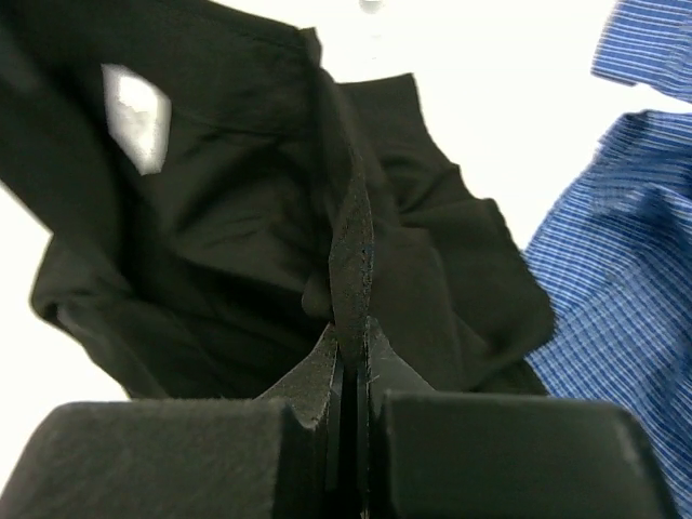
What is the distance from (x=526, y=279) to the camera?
0.286 metres

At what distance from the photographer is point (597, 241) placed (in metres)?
0.297

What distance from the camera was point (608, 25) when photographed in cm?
36.8

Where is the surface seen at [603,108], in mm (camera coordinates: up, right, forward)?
(124, 204, 340)

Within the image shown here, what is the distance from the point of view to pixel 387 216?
288 millimetres

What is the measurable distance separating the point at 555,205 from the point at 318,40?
23.2cm

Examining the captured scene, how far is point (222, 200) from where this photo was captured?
0.283 metres

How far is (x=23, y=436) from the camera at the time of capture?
0.294 metres

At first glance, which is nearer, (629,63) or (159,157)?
(159,157)

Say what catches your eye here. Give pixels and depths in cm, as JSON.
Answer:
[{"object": "shirt", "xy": [217, 239], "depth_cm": 27.3}]

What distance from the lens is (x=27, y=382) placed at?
30.6 centimetres

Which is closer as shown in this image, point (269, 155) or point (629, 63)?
point (269, 155)

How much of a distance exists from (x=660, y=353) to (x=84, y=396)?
0.388m

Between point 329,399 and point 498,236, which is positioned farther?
point 498,236

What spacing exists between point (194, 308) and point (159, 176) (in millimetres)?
95

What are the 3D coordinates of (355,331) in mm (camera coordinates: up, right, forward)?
(-18, 1, 114)

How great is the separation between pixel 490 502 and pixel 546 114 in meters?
0.373

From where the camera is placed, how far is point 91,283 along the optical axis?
257 millimetres
